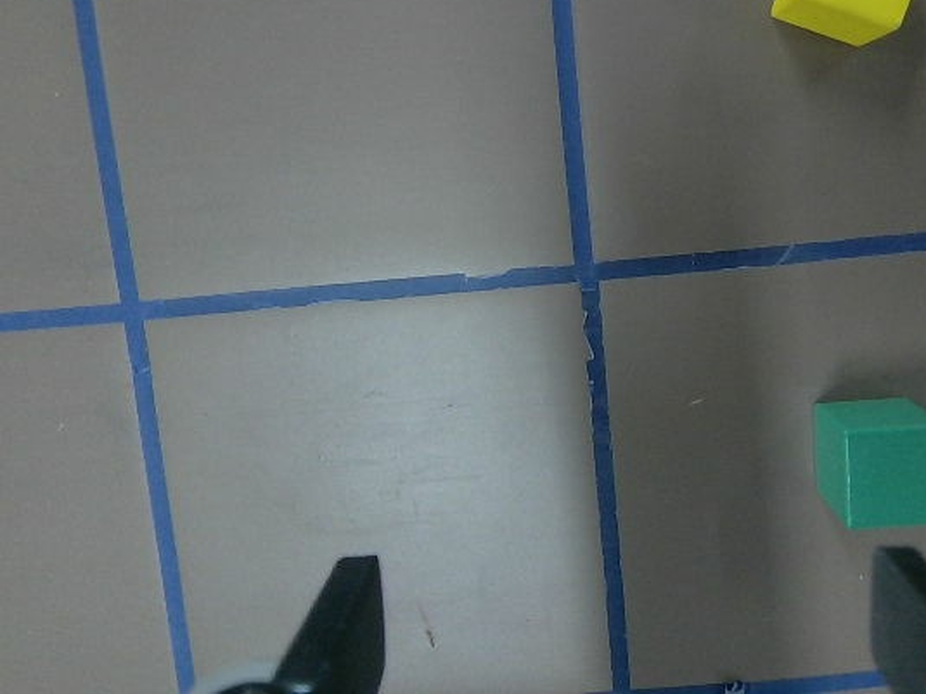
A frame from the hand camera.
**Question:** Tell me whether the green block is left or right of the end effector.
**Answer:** That's right.

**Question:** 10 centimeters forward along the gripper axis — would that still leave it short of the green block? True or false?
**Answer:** True

